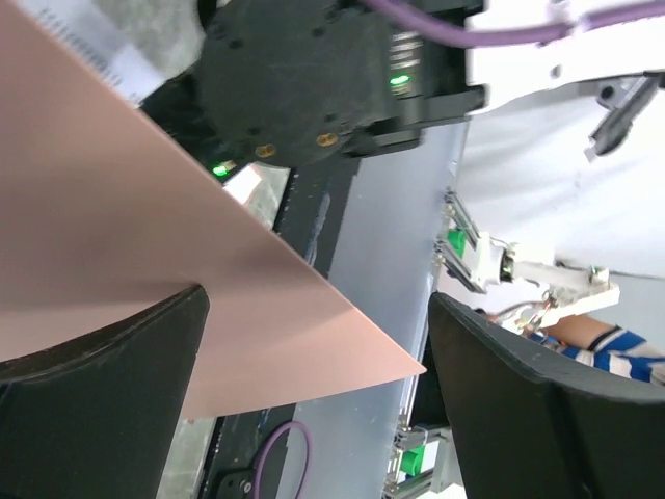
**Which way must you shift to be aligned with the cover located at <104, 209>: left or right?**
left

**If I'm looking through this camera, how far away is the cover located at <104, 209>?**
0.117 m

